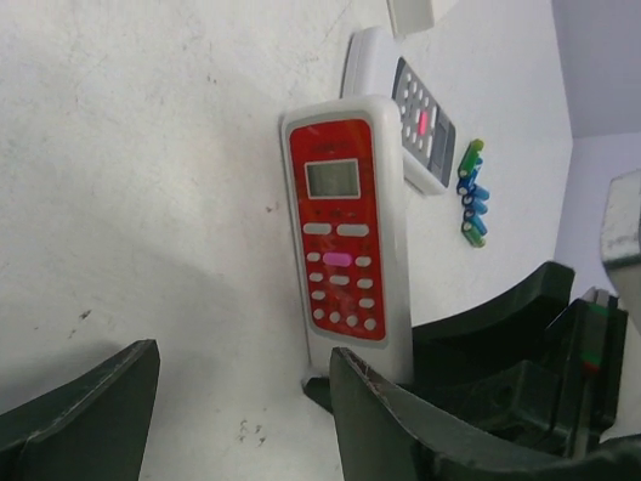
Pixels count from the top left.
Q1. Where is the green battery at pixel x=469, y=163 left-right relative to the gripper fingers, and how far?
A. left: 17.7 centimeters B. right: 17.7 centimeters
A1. B. right: 17.7 centimeters

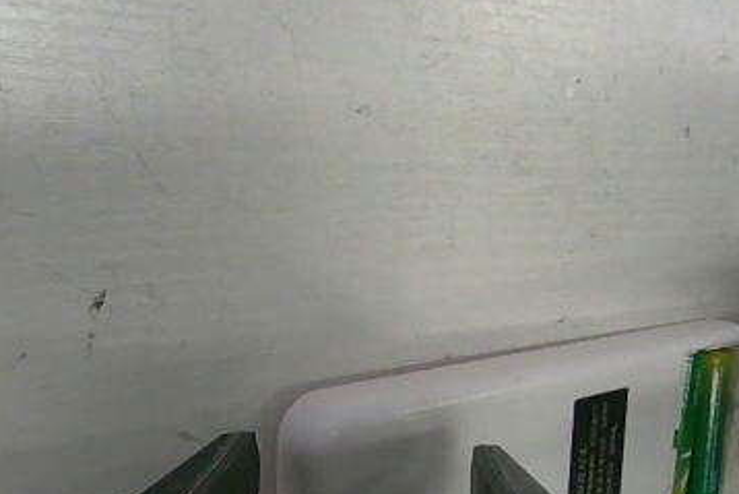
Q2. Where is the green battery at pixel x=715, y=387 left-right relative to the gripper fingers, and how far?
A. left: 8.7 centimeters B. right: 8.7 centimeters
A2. B. right: 8.7 centimeters

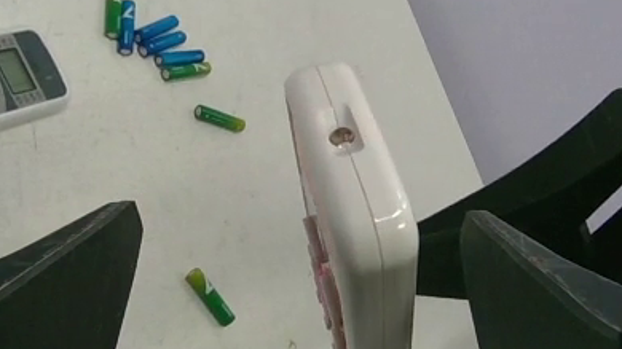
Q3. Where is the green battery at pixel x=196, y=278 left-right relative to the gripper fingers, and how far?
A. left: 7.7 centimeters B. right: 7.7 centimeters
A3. A. left: 7.7 centimeters

